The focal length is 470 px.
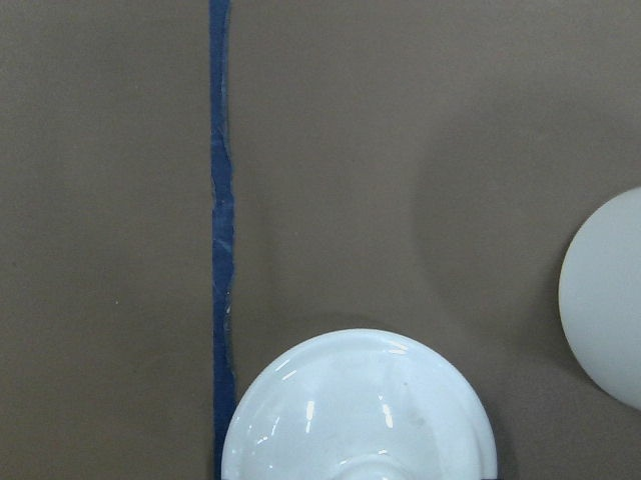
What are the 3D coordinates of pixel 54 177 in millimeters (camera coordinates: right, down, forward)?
(-112, -27, 196)

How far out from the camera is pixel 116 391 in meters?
0.19

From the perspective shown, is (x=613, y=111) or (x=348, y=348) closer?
(x=348, y=348)

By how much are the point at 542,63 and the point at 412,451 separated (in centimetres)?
17.5

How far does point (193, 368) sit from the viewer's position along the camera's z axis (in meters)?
0.19

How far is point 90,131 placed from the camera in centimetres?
19.7

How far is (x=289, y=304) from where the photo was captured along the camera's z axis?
0.647 feet

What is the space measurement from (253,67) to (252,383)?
5.25 inches

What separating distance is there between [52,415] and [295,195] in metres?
0.14

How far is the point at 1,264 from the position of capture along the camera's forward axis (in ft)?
0.63

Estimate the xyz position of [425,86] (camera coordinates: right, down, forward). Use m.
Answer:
(0.046, -0.069, 0.205)

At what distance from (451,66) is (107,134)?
15.1 centimetres

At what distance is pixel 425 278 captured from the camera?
20.0 cm

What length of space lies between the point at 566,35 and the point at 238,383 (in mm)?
210

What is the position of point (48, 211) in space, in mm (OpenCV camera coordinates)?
(-114, -13, 195)

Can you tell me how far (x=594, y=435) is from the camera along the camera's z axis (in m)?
0.20

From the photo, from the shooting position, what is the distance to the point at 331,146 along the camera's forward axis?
20.1 centimetres

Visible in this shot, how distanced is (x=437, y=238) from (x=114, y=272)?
13.7cm

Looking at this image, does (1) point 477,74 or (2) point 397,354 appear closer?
(2) point 397,354

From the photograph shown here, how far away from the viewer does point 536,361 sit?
0.658 feet

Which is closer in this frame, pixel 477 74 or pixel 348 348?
pixel 348 348
